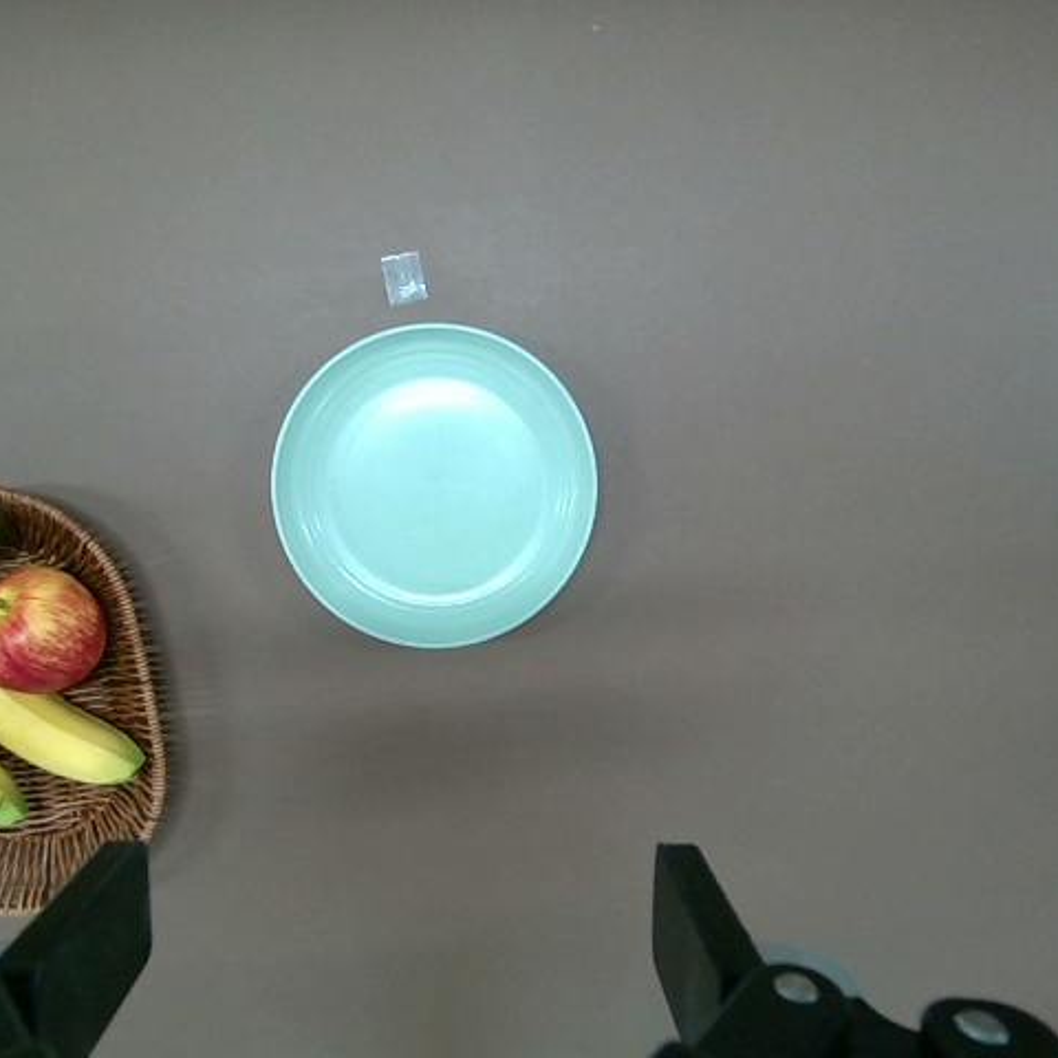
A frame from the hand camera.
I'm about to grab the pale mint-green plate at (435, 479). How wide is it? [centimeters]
19.6
